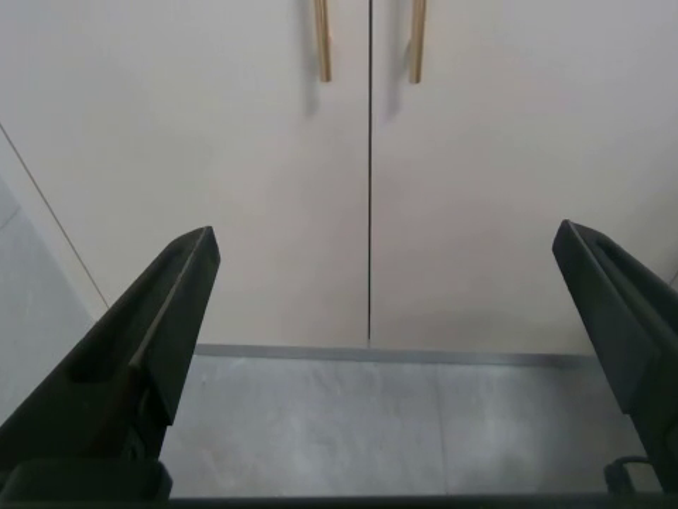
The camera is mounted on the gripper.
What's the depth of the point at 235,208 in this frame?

53.8 centimetres.

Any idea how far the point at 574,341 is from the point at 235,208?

51.1 centimetres.

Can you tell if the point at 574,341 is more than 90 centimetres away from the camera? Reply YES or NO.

NO.

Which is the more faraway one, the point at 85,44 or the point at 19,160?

The point at 19,160.

